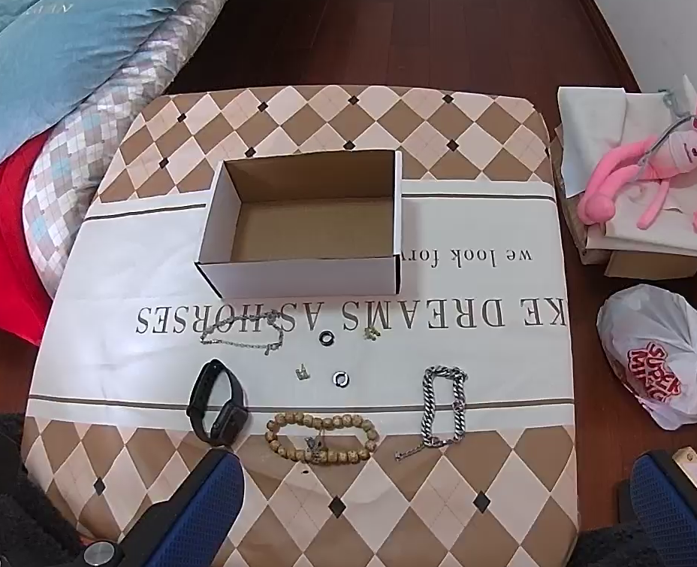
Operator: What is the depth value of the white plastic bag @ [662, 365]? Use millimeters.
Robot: 618 millimeters
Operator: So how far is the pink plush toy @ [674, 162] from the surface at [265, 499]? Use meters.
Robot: 0.901 meters
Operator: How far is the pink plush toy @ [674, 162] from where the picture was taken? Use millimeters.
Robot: 724 millimeters
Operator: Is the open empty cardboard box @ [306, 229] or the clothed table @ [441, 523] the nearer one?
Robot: The clothed table
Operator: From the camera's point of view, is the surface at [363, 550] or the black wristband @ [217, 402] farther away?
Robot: The black wristband @ [217, 402]
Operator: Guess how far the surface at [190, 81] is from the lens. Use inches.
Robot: 52.9 inches
